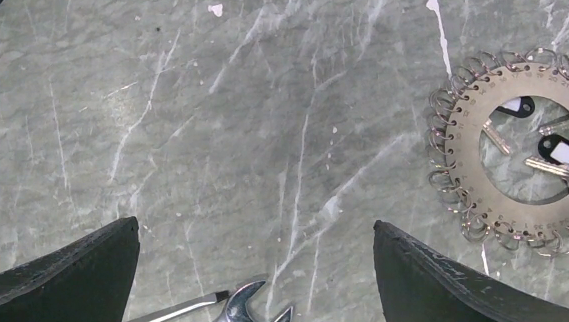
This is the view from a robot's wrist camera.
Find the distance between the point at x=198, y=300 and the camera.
31.4 centimeters
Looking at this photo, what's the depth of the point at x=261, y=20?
35.2 centimeters
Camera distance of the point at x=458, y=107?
34.9 centimeters
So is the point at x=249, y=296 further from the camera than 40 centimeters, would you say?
nope
